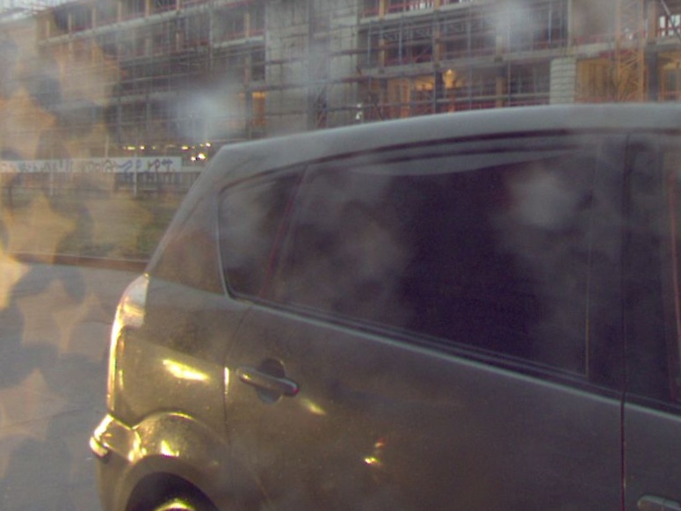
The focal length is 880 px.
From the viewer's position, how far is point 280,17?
71.1 m

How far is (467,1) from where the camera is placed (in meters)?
62.5

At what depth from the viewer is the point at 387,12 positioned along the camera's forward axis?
6244cm

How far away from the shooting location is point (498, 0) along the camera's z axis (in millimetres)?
54720

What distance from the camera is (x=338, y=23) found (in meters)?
66.1
